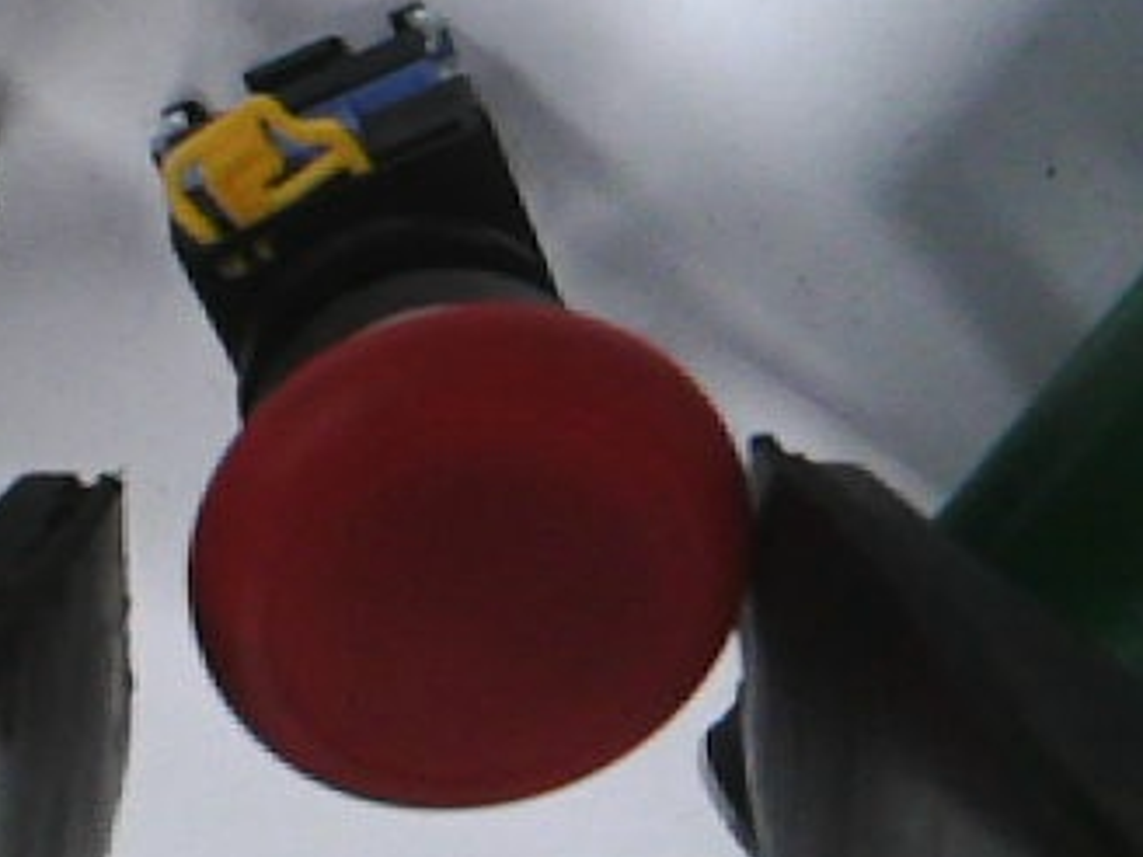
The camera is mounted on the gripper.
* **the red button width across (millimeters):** 39
